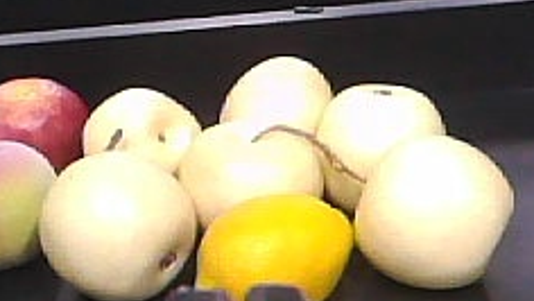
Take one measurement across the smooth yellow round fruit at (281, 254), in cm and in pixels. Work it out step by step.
Real span ≈ 8.0 cm
Edge pixels: (197, 254), (349, 254)
Span in pixels = 349 − 197 = 152 px
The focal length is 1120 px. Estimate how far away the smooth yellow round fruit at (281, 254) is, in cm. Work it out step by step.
Distance = focal length × real span ÷ span in pixels = 1120 × 8.0 ÷ 152 = 58.9 cm
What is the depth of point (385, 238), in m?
0.587
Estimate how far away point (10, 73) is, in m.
0.838
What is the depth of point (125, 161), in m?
0.623
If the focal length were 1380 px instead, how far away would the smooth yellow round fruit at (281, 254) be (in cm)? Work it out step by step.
Distance = focal length × real span ÷ span in pixels = 1380 × 8.0 ÷ 152 = 72.6 cm
